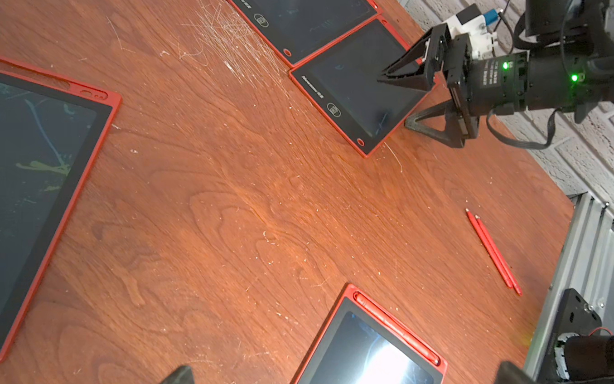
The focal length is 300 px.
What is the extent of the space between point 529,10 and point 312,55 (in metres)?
0.25

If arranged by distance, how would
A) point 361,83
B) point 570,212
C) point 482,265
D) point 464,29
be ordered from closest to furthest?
point 464,29
point 482,265
point 361,83
point 570,212

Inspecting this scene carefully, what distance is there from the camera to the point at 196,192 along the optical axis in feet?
1.03

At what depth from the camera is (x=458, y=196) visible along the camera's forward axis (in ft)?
1.33

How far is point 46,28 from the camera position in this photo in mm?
336

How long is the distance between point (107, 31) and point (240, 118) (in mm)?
155

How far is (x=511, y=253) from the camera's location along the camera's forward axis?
1.311 feet

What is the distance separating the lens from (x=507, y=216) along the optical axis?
422 mm

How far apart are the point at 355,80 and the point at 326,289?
271mm

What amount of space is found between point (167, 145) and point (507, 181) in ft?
1.55

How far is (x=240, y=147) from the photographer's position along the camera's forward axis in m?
0.34

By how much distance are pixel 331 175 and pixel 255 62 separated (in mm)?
162

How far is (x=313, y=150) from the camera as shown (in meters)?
0.37

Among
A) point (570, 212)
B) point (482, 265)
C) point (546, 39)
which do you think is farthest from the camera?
point (570, 212)

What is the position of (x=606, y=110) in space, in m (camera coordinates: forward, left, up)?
(0.415, -0.465, 0.119)

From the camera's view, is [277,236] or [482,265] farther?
[482,265]

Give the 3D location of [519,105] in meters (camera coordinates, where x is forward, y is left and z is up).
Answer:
(0.301, -0.229, 0.087)

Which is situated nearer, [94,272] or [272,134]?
[94,272]

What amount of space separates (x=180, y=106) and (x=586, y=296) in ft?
1.99

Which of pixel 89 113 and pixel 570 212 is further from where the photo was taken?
pixel 570 212

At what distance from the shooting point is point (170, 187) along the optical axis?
1.021ft

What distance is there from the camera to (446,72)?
320mm

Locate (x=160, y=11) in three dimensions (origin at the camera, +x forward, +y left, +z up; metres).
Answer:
(0.379, 0.164, 0.193)
